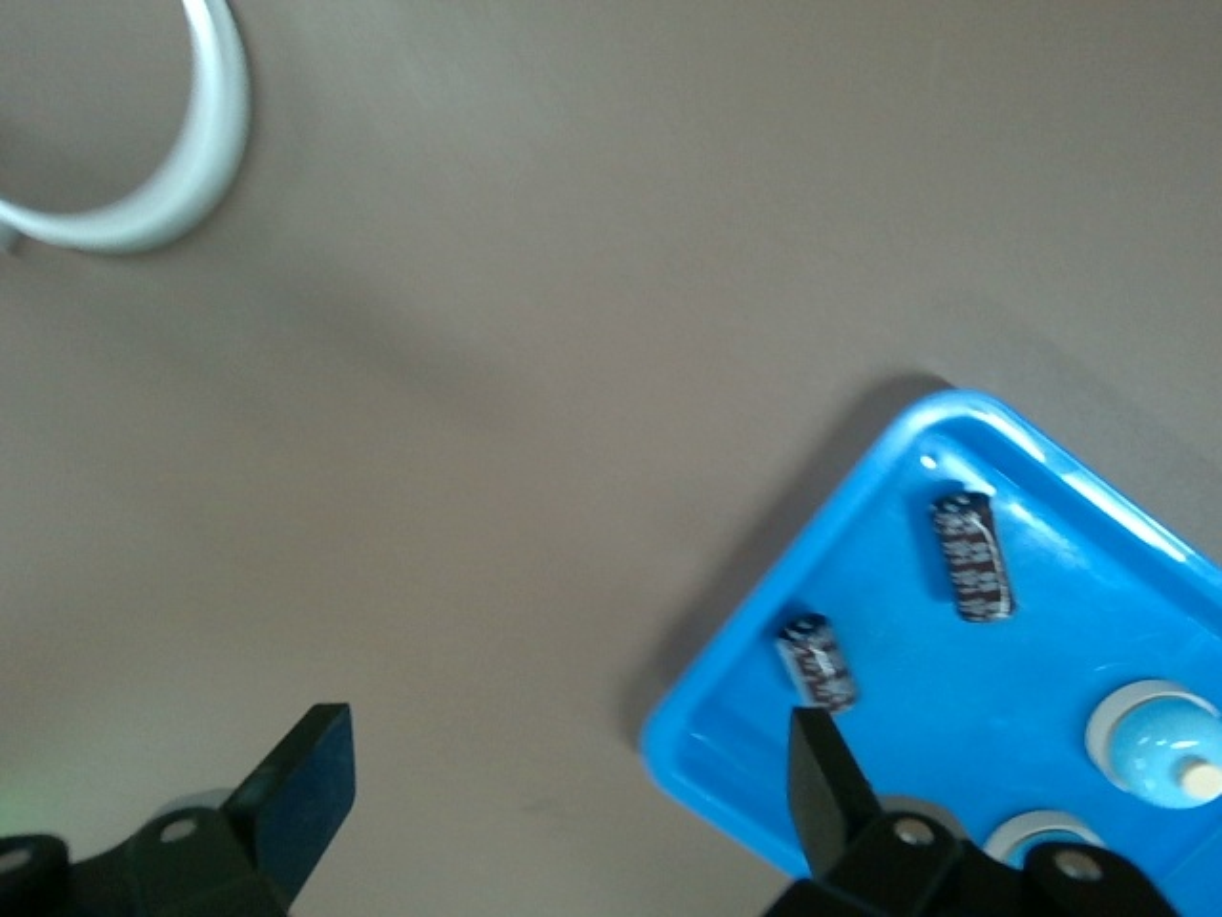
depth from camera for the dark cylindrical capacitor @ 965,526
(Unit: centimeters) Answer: 35.7 centimeters.
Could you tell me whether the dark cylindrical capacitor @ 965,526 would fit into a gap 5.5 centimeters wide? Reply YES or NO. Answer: YES.
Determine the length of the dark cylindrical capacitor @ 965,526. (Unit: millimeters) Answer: 65 millimeters.
